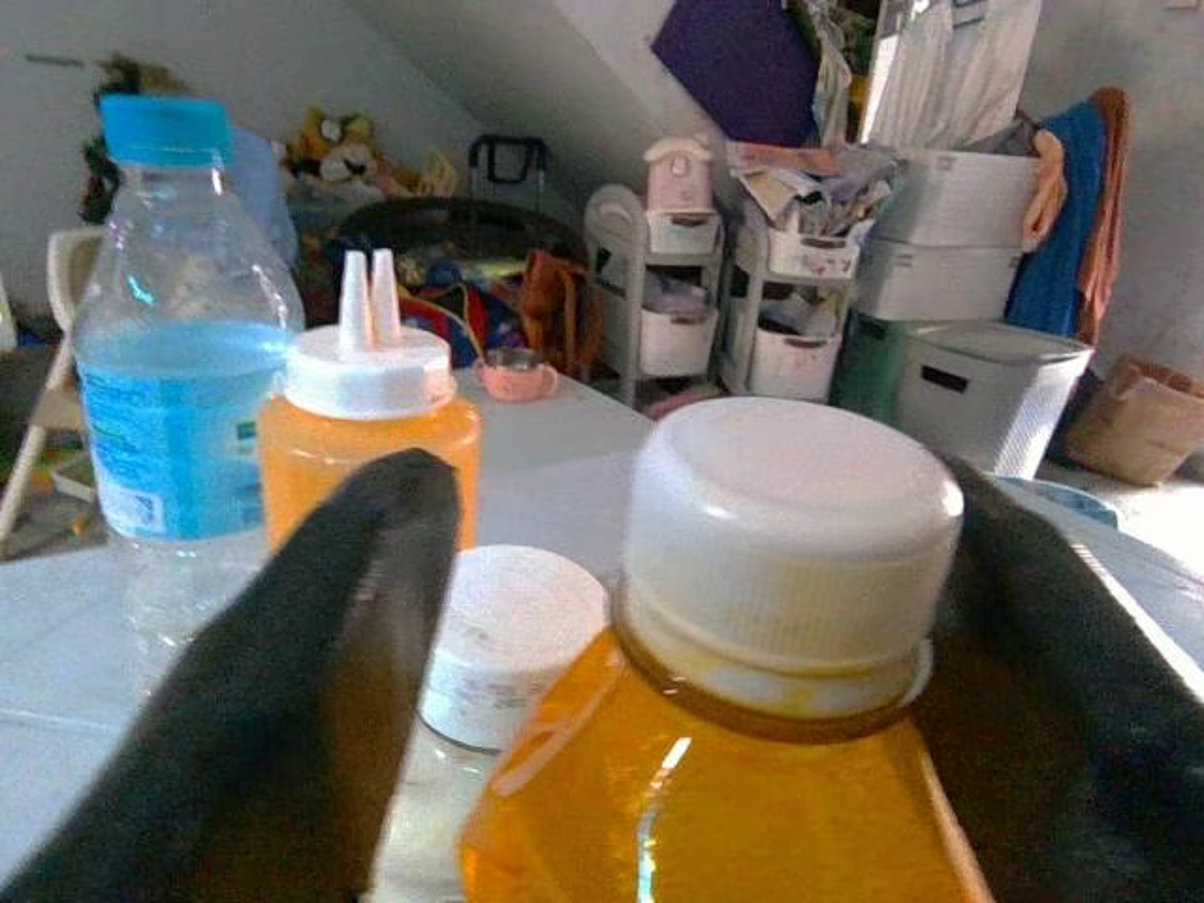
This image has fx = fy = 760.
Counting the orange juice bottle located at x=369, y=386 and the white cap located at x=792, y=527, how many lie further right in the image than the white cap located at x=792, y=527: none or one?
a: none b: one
a
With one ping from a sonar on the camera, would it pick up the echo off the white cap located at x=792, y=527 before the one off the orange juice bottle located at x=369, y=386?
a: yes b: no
a
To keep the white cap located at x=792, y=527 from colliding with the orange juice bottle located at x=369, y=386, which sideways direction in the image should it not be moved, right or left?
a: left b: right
a
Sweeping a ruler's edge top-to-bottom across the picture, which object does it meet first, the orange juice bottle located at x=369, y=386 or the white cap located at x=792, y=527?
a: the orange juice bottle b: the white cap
a
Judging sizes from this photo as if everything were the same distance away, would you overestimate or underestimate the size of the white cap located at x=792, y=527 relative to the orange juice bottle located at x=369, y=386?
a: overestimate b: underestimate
a
